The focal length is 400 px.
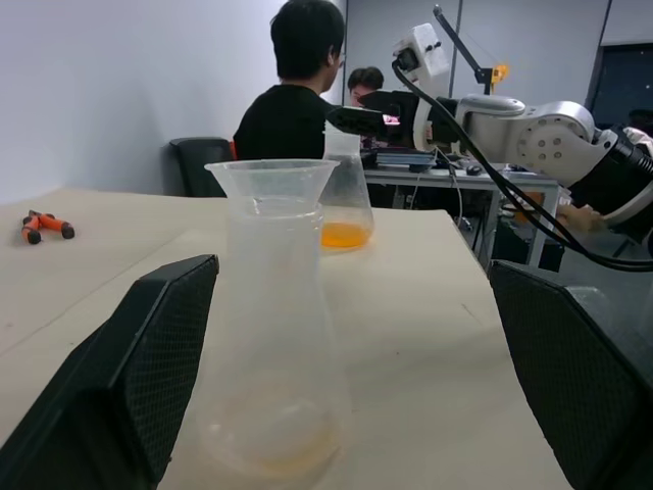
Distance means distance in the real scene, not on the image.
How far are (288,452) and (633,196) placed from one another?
1.054ft

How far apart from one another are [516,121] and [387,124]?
0.114m

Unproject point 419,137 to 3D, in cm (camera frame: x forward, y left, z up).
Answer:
(37.2, -8.7, 10.1)

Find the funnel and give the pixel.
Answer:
(272, 181)

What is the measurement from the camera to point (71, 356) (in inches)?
2.41

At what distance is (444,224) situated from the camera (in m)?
0.708

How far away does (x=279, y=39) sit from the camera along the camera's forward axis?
96.5cm

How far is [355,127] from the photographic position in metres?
0.394

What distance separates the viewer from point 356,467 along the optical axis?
223 millimetres

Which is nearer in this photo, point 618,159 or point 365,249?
point 618,159

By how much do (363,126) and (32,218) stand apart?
53.1 centimetres

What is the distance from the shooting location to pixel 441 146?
14.73 inches

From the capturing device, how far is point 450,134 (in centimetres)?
35.9

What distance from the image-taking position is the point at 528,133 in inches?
12.86

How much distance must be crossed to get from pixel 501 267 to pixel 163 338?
77 millimetres

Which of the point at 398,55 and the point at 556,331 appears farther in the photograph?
the point at 398,55

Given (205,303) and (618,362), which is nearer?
(618,362)

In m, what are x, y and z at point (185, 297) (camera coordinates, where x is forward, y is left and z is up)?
(0.077, 0.027, -0.010)
